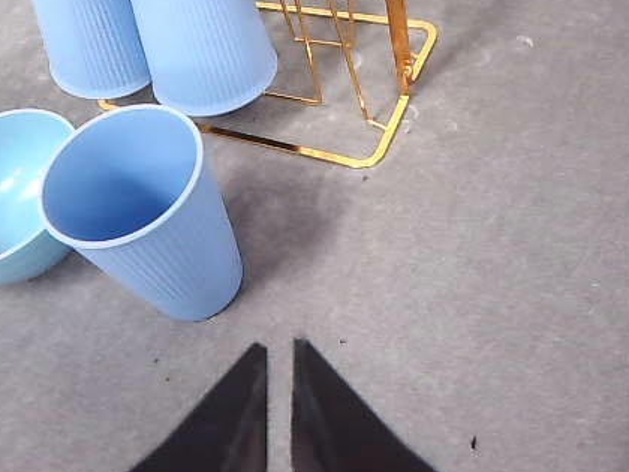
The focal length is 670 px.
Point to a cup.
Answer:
(147,213)

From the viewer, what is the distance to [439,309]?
0.357 meters

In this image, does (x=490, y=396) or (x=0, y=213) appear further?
(x=0, y=213)

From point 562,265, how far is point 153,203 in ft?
0.711

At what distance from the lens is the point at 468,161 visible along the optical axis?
1.320ft

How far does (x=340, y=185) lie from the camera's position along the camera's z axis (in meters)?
0.412

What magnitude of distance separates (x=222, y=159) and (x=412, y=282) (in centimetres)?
15.6

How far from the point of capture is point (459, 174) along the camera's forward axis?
0.399 meters

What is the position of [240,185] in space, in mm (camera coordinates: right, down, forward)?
(-47, -33, 429)

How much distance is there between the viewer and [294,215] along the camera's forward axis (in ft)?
1.338

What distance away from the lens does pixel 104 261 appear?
0.962 feet

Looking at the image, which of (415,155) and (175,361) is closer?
(175,361)

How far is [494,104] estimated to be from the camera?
16.55 inches

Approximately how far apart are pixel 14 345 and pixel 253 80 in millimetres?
215

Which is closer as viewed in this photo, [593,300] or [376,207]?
[593,300]

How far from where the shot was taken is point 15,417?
0.374 metres

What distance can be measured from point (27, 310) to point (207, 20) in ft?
0.682

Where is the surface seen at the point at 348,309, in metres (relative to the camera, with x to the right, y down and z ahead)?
(0.018, 0.039, 0.367)
